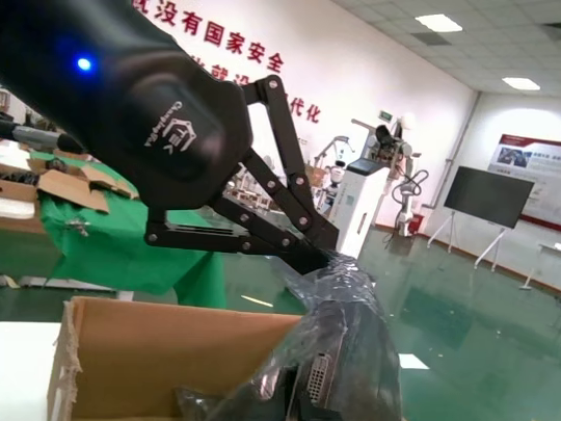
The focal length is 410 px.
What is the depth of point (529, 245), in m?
5.920
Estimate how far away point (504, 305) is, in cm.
472.9
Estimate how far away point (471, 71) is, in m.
6.441
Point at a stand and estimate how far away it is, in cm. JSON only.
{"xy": [377, 176], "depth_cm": 302.4}
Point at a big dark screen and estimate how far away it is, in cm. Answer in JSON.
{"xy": [487, 195], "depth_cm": 615.0}
